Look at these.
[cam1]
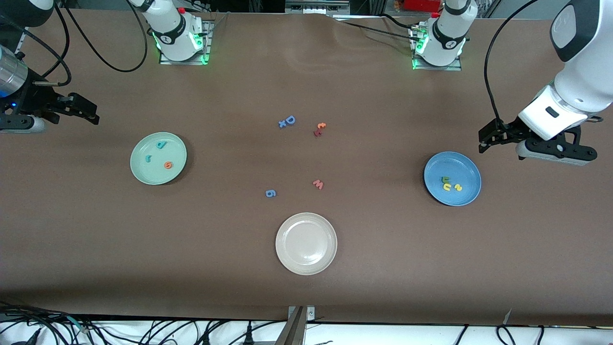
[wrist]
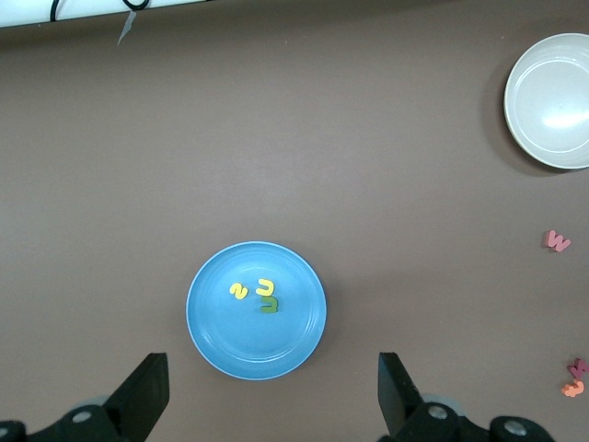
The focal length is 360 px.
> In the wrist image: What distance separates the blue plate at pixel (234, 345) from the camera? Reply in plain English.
I'd estimate 51.8 centimeters.
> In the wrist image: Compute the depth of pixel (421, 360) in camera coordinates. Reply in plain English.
That's 53.4 centimeters.
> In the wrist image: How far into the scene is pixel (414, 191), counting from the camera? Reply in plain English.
Somewhere near 53.2 centimeters.
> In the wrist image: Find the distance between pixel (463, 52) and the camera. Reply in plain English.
Roughly 53.1 centimeters from the viewpoint.
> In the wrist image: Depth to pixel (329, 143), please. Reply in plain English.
52.7 centimeters, roughly.
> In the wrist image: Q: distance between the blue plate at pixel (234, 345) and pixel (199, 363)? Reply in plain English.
Looks like 6.0 centimeters.
